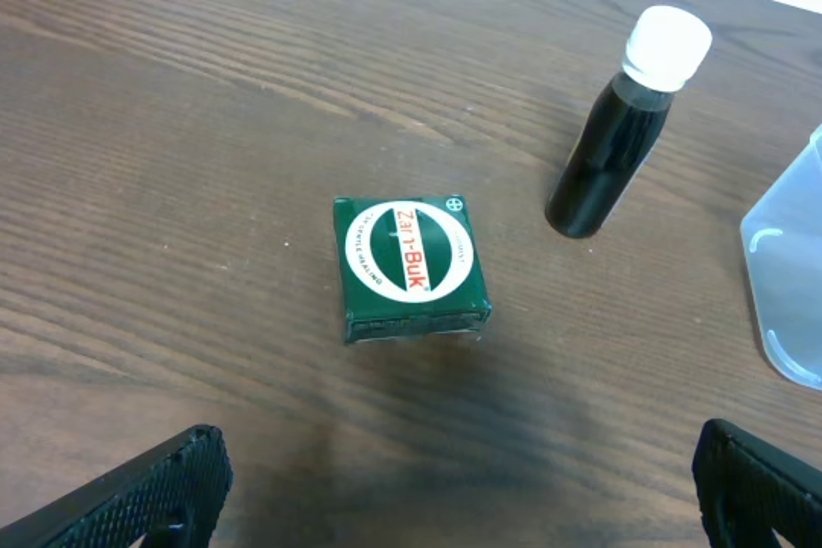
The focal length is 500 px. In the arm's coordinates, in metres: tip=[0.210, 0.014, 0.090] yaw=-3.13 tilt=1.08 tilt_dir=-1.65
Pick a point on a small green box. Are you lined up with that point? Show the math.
Small green box: at (413, 286)
Where the gripper would land if lowered straight down: (393, 530)
Offset right in the picture ≈ -0.001 m
Offset up in the picture ≈ 0.088 m
Picture right, in the arm's axes = (cos(yaw), sin(yaw)) = (cos(-3.13), sin(-3.13)) = (-1.000, -0.012)
Picture up, in the arm's axes = (-sin(yaw), cos(yaw)) = (0.012, -1.000)
Move = offset right · picture right + offset up · picture up = -0.001 · (-1.000, -0.012) + 0.088 · (0.012, -1.000) = (0.002, -0.088) m
Target = tip + move = (0.210, 0.014) + (0.002, -0.088) = (0.212, -0.074) m
Distance to move = √(0.002² + (-0.088)²) = 0.088 m
Lined up (within 0.02 m)? 0.088 ≥ 0.02, so no
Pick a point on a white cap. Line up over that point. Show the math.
White cap: at (670, 38)
Where the gripper would land if lowered straight down: (393, 530)
Offset right in the picture ≈ 0.087 m
Offset up in the picture ≈ 0.162 m
Picture right, in the arm's axes = (cos(yaw), sin(yaw)) = (cos(-3.13), sin(-3.13)) = (-1.000, -0.012)
Picture up, in the arm's axes = (-sin(yaw), cos(yaw)) = (0.012, -1.000)
Move = offset right · picture right + offset up · picture up = 0.087 · (-1.000, -0.012) + 0.162 · (0.012, -1.000) = (-0.085, -0.163) m
Target = tip + move = (0.210, 0.014) + (-0.085, -0.163) = (0.125, -0.149) m
Distance to move = √((-0.085)² + (-0.163)²) = 0.184 m
Lined up before moving (within 0.02 m)? 0.184 ≥ 0.02, so no
